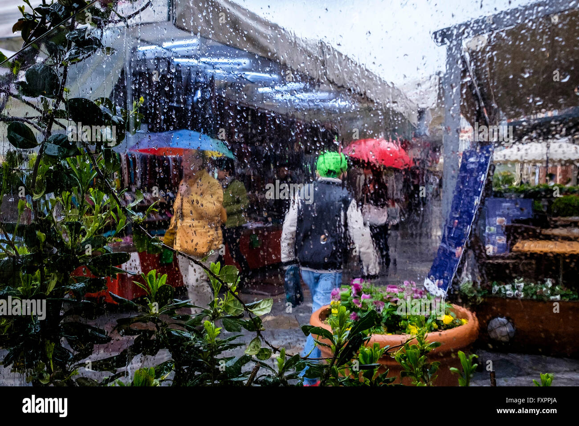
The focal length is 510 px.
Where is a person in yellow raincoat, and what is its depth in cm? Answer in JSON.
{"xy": [197, 225], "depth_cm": 497.1}
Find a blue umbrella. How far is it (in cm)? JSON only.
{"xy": [179, 144], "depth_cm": 499.3}
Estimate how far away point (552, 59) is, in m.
4.33
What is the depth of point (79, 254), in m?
5.29
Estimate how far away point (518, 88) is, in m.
4.57
